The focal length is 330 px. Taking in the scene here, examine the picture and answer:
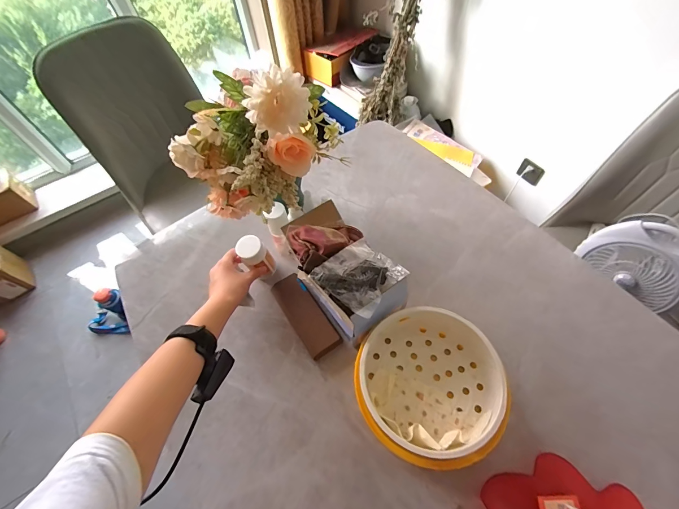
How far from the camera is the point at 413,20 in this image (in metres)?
1.15

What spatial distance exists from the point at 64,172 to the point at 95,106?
770mm

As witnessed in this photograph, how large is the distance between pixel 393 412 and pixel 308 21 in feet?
5.14

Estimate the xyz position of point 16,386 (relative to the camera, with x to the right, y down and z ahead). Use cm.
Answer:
(-122.7, 50.4, 124.3)

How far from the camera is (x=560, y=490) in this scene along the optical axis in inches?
17.37

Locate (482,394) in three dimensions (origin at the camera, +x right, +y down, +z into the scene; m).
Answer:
(0.224, 0.220, 0.514)

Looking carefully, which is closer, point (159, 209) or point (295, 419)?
point (295, 419)

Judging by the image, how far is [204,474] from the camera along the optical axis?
48.6 cm

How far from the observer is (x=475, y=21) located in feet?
3.78

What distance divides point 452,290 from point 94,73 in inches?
46.85

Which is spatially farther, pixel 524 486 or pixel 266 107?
pixel 524 486

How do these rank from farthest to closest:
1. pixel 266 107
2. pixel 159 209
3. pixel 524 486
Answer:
1. pixel 159 209
2. pixel 524 486
3. pixel 266 107

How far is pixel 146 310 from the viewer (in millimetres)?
630

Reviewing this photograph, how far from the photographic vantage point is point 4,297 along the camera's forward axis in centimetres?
138.6

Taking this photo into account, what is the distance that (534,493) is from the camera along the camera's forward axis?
0.44 meters

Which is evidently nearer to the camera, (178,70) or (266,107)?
(266,107)

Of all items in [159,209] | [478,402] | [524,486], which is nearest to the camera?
[524,486]

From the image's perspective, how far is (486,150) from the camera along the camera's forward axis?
1.40m

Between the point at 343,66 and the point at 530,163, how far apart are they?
0.86 meters

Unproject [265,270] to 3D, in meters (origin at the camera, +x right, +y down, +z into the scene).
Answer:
(-0.136, 0.029, 0.598)

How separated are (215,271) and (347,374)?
27.9 centimetres

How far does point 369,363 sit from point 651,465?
1.396 feet

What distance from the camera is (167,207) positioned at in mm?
1113
